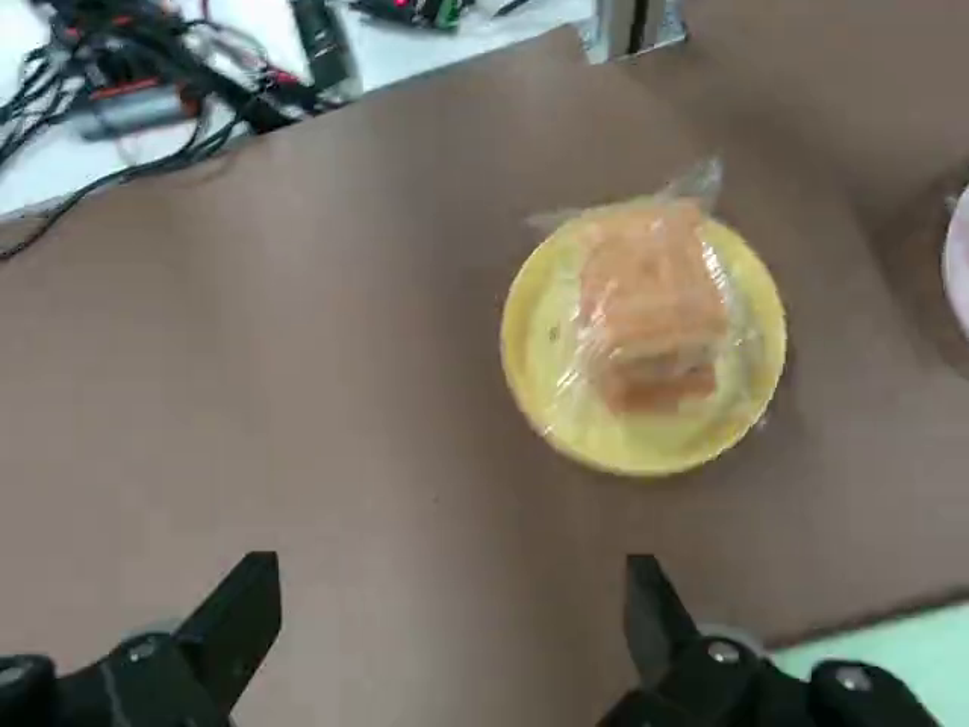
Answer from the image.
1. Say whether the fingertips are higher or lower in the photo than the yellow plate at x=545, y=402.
lower
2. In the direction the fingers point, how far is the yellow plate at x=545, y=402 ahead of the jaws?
about 25.2 cm
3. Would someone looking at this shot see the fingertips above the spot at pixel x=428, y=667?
yes
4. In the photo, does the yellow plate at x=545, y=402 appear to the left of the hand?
no
